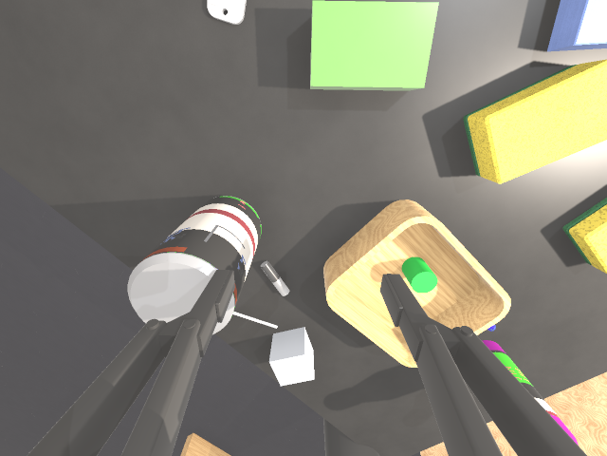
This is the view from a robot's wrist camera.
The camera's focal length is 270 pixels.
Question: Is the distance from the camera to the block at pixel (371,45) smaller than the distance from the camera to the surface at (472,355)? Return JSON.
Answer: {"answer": false}

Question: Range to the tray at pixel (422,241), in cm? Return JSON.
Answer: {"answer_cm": 27.9}

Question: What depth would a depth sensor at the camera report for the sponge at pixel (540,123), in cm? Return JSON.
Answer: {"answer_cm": 20.4}

